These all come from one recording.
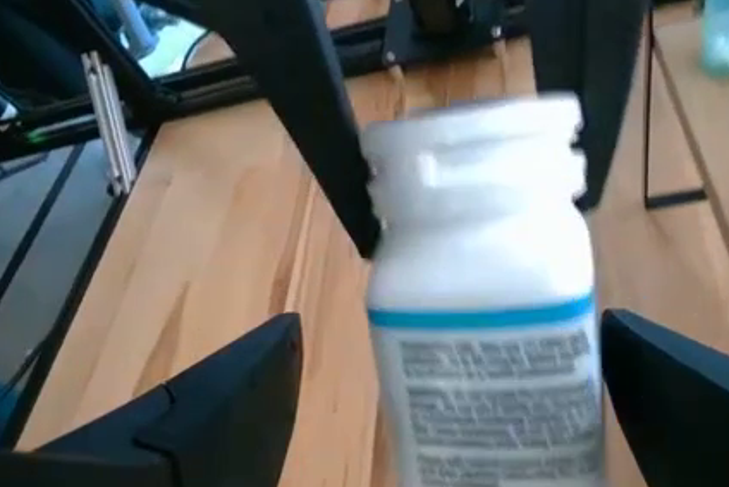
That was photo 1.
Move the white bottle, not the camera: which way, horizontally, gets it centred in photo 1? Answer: left
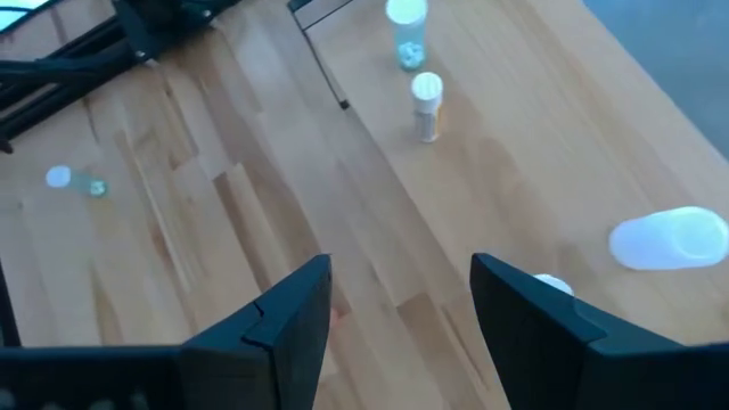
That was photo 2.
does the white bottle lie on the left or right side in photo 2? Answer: right
